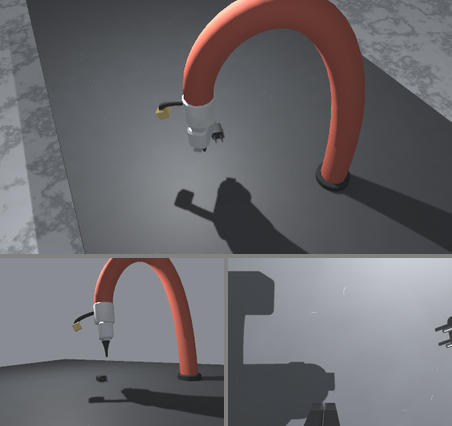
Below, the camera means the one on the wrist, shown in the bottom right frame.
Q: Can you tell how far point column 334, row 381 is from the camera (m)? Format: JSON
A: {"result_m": 0.260}
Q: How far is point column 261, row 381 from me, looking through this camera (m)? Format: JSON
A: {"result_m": 0.262}
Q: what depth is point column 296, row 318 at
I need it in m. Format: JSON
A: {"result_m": 0.225}
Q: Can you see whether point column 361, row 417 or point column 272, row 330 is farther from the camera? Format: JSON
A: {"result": "point column 361, row 417"}
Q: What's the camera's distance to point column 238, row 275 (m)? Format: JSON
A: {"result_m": 0.206}
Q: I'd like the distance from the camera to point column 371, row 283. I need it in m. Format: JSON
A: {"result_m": 0.207}
